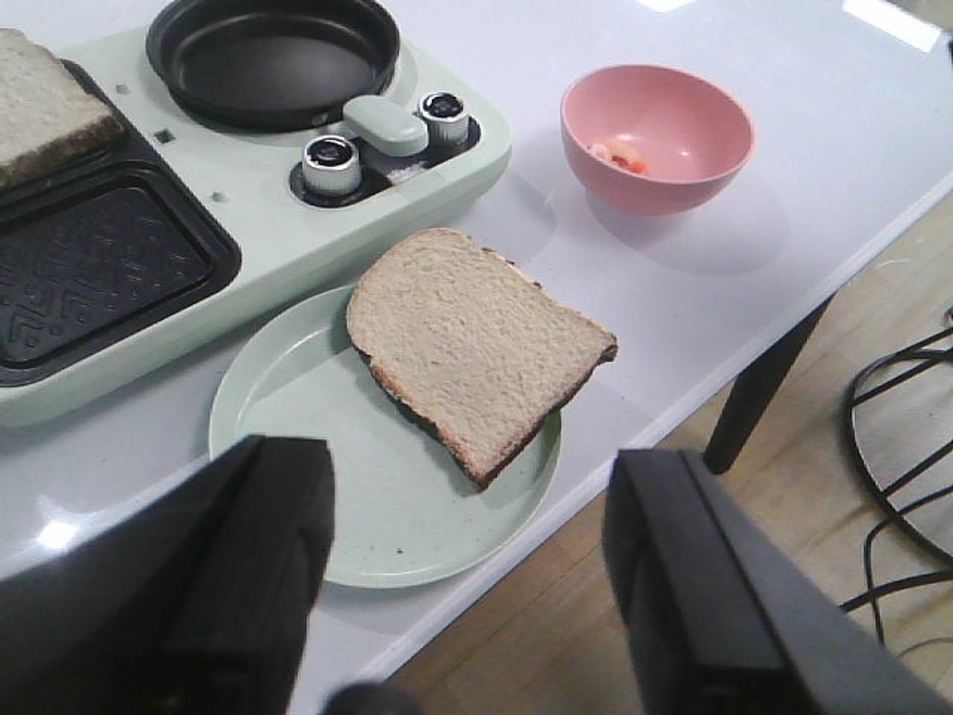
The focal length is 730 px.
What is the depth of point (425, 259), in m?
0.433
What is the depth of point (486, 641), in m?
1.087
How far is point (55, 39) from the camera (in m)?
0.597
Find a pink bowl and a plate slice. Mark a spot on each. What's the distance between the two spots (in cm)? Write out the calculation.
Pink bowl: at (693, 134), depth ≈ 54.7 cm
Plate slice: at (414, 522), depth ≈ 37.2 cm
Offset across the image ≈ 30.9 cm
Depth offset = 54.7 − 37.2 = 17.5 cm
Total distance = √(offset across the image² + depth offset²) = √(30.9² + 17.5²) = 35.5 cm
